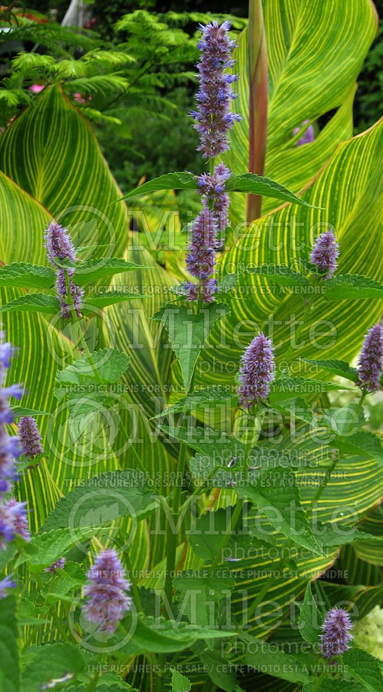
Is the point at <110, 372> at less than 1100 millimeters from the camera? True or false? true
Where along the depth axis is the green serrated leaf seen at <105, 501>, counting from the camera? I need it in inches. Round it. 24 inches
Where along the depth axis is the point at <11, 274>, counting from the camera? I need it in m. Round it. 0.60 meters
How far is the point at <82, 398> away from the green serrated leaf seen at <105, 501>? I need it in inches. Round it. 3 inches
